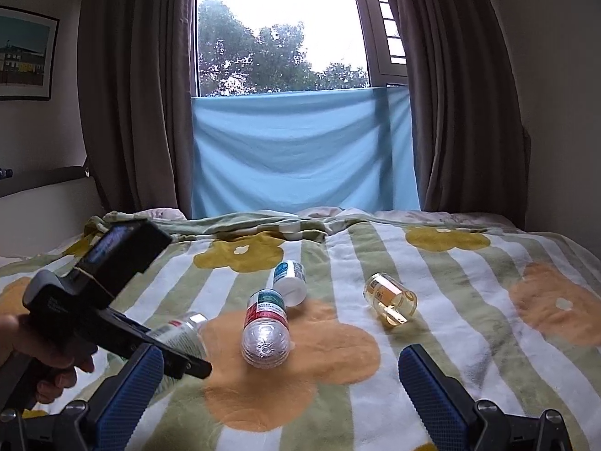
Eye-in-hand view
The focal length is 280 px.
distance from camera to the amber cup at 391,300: 38.8 centimetres
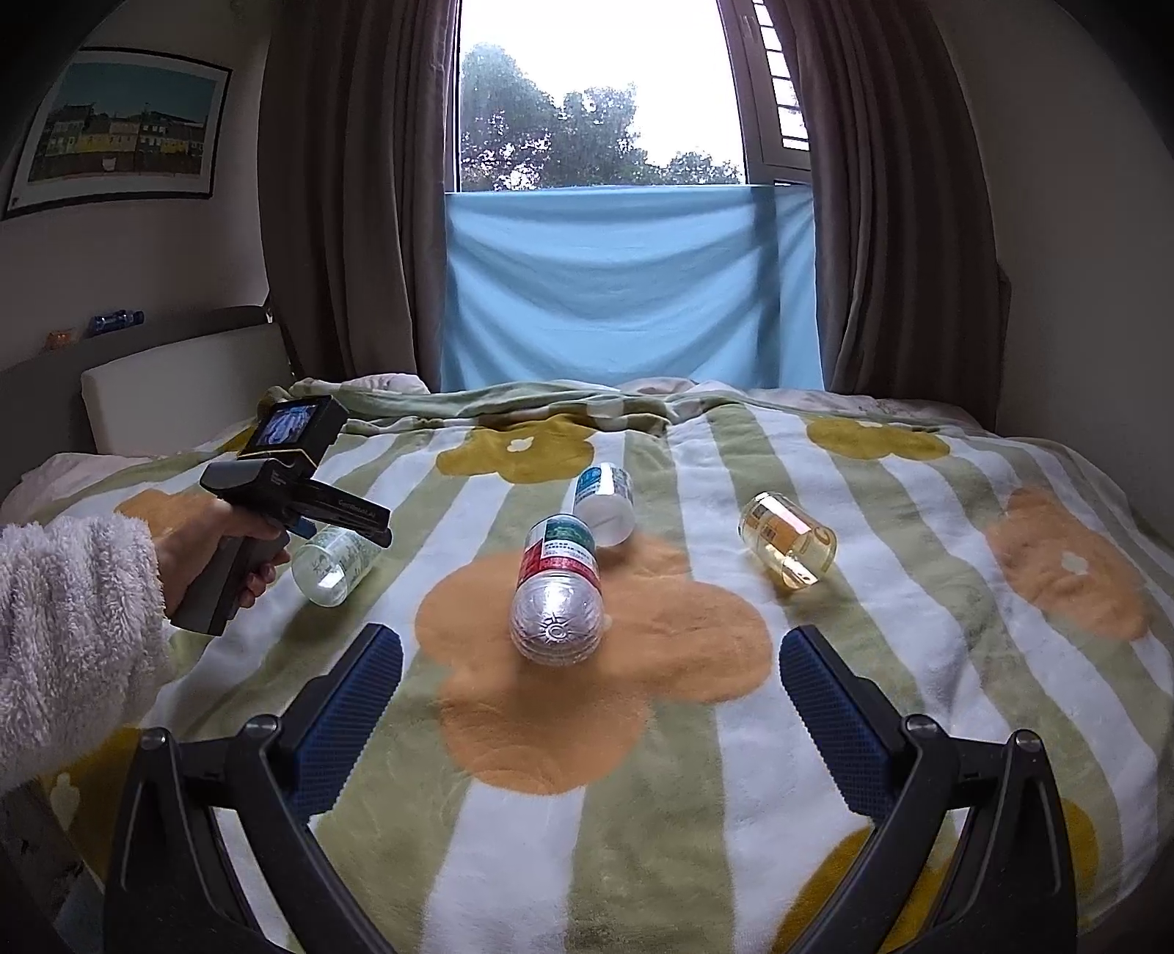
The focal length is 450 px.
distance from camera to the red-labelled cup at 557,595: 29.0 centimetres
